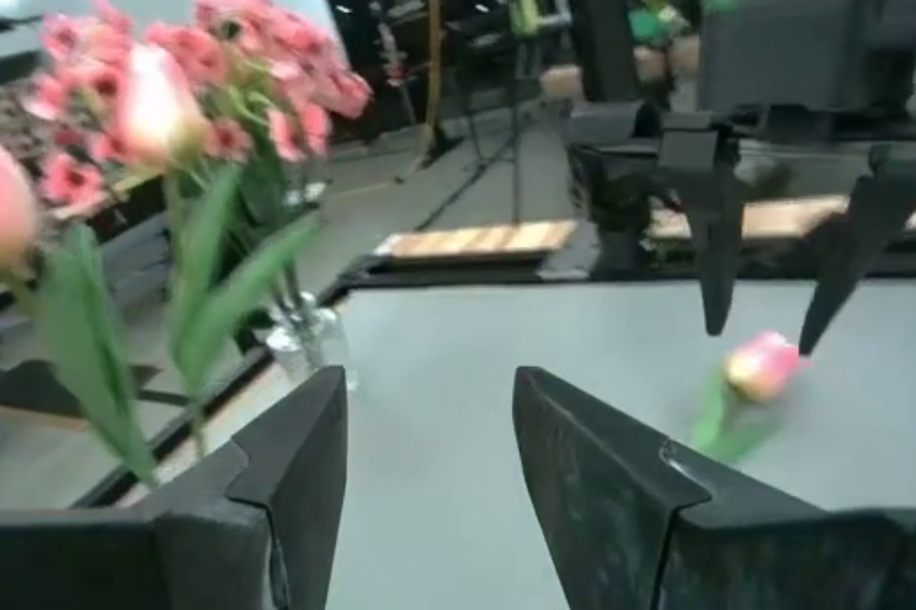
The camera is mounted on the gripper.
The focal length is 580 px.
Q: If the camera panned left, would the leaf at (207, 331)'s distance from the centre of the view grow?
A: No
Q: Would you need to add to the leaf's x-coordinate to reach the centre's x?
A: Yes
